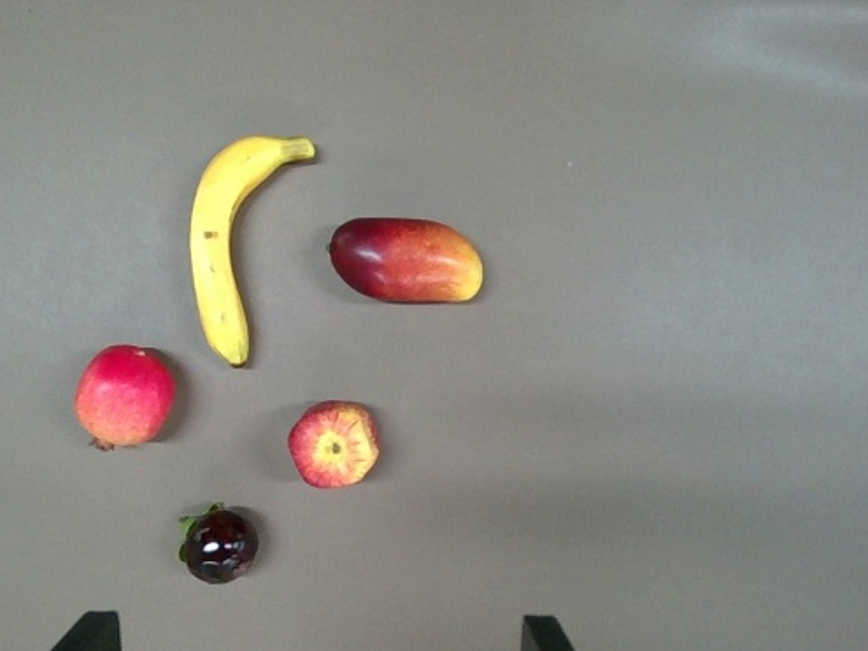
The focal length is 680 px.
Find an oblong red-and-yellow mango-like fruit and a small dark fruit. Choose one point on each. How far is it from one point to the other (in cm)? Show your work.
Oblong red-and-yellow mango-like fruit: at (405, 262), depth ≈ 52.0 cm
Small dark fruit: at (220, 539), depth ≈ 54.8 cm
Gap across the image ≈ 26.4 cm
Depth gap = 54.8 − 52.0 = 2.8 cm
Total distance = √(gap across the image² + depth gap²) = √(26.4² + 2.8²) = 26.5 cm
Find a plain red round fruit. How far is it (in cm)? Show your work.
Location: (125, 386)
Edge pixels: (99, 448), (148, 349)
Size in the image = √((148 − 99)² + (448 − 349)²) = 110 px
Physical size ≈ 9.0 cm
Distance = focal length × physical size ÷ size in the image = 680 × 9.0 ÷ 110 = 55.6 cm
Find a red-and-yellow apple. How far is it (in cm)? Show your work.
Location: (332, 439)
Edge pixels: (288, 443), (377, 443)
Size in the image = 377 − 288 = 89 px
Physical size ≈ 7.0 cm
Distance = focal length × physical size ÷ size in the image = 680 × 7.0 ÷ 89 = 53.5 cm
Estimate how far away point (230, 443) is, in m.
0.587
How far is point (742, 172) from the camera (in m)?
0.563
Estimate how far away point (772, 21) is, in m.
0.553
